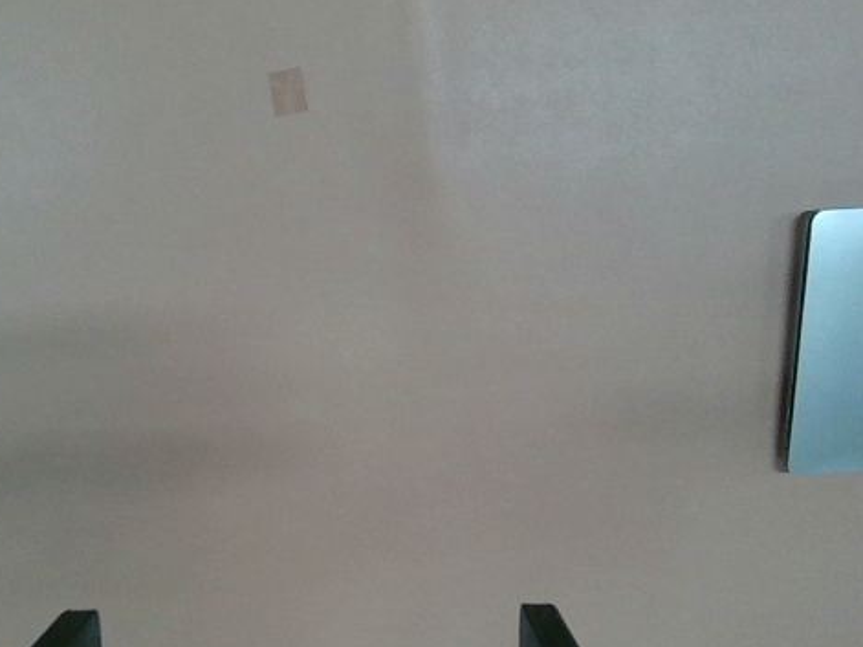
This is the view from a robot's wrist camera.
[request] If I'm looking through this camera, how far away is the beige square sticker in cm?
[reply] 49.6 cm
